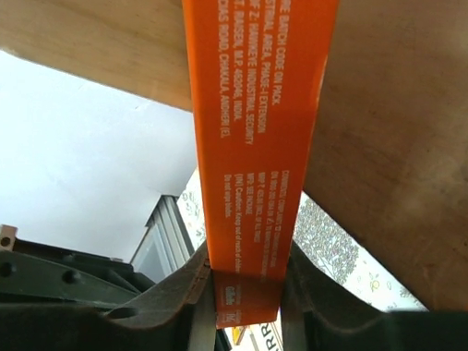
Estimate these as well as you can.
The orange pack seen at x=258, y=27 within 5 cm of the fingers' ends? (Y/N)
N
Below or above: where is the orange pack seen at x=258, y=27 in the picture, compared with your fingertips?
above
